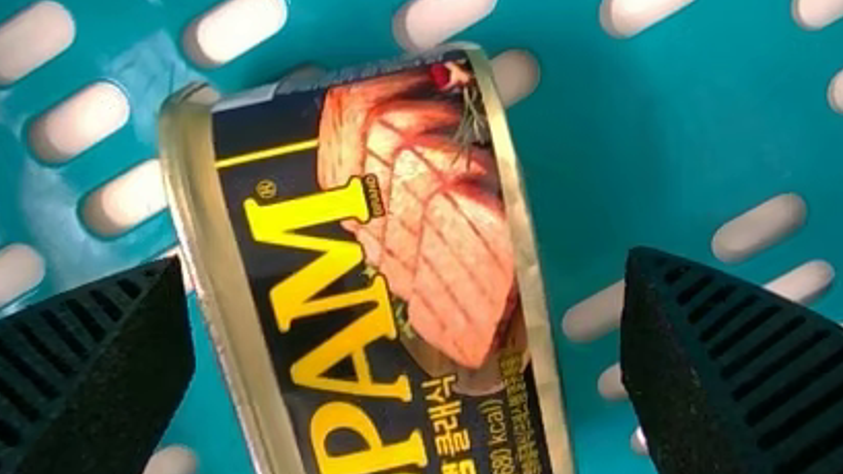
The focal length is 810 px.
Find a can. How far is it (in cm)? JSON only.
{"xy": [351, 207], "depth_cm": 11.6}
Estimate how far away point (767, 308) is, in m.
0.110
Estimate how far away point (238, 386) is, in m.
0.122
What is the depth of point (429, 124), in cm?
11.7
